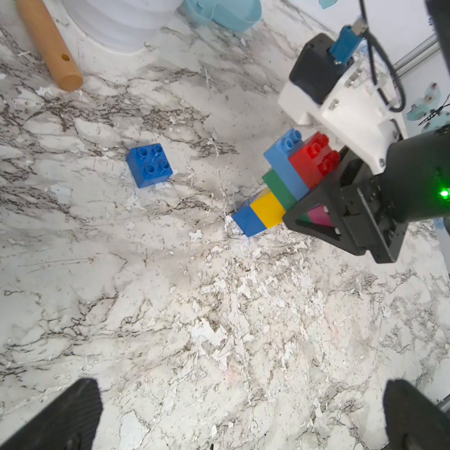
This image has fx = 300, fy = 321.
how far left right up down to get on the wooden handle @ (32,8)
Report lengths in cm. left 17.8, up 12.8
With 14 centimetres more along my pointing direction, would I still be short of the wooden handle @ (32,8)? Yes.
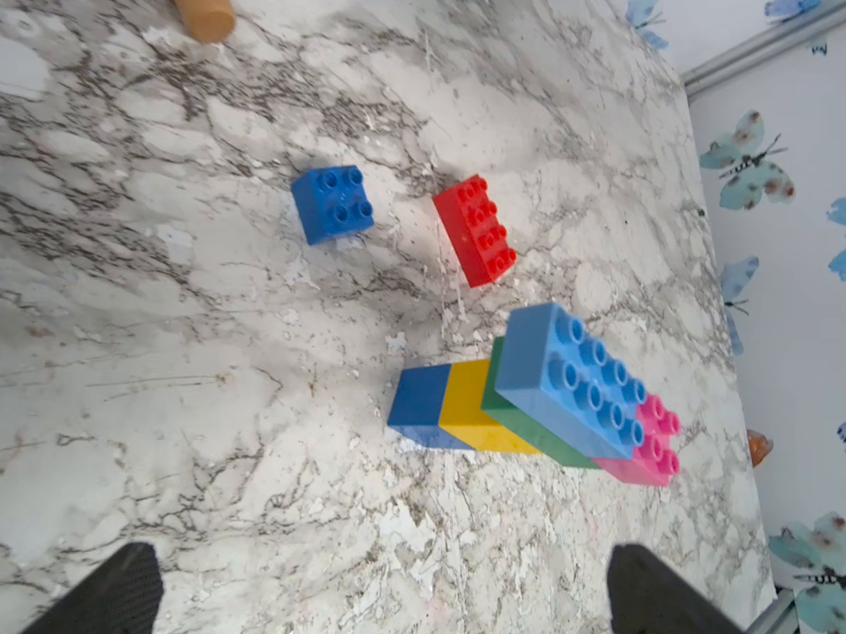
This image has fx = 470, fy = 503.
With 40 centimetres more along my pointing direction, would I still be short of the red lego brick @ (468,212)? No.
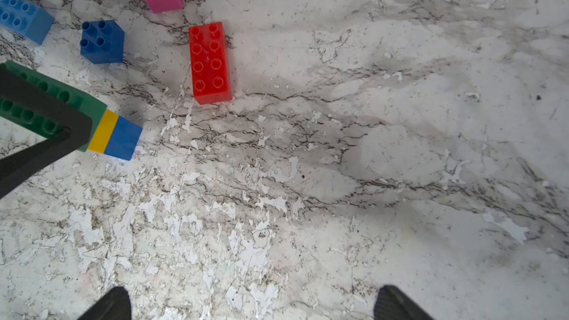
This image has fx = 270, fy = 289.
With 7 centimetres more along my pointing direction, would I still be short of the yellow brick @ (99,140)? Yes.
